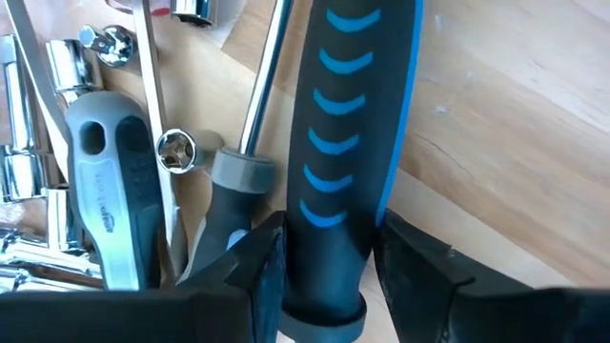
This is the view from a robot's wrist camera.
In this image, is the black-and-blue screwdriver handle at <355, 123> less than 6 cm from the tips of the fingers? Yes.
